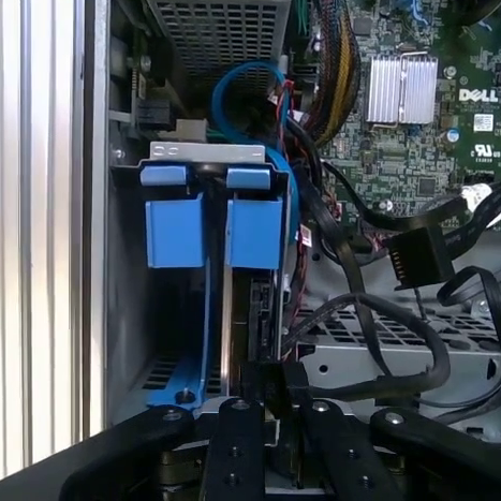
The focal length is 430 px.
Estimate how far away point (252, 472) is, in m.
0.083
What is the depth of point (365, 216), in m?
0.292
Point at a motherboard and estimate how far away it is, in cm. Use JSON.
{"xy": [487, 135], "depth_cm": 28.8}
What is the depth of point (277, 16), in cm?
16.1
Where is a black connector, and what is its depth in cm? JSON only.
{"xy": [413, 264], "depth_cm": 10.7}
